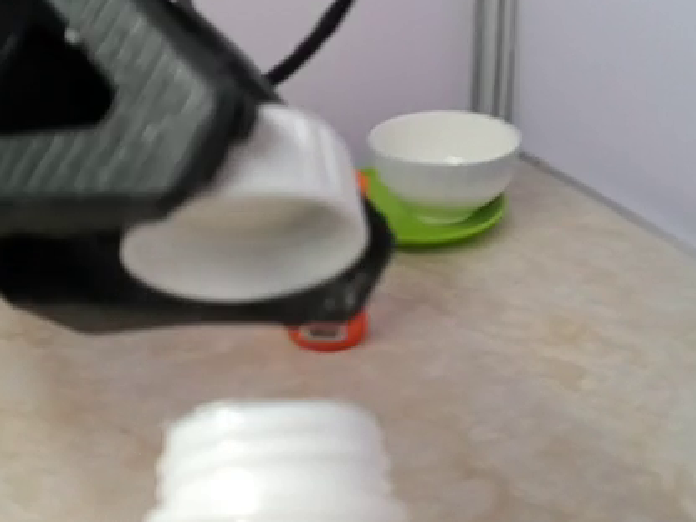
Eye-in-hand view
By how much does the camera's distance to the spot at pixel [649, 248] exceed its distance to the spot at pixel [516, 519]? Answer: The camera's distance to the spot at pixel [649, 248] is greater than its distance to the spot at pixel [516, 519] by 9.7 inches.
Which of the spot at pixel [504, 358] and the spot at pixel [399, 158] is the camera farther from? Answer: From the camera's viewpoint, the farther of the spot at pixel [504, 358] and the spot at pixel [399, 158] is the spot at pixel [399, 158].
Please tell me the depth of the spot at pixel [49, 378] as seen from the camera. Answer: The spot at pixel [49, 378] sits 20.3 inches from the camera.
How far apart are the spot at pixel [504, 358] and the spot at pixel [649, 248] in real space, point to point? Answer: Measured point to point, the spot at pixel [504, 358] and the spot at pixel [649, 248] are 7.9 inches apart.
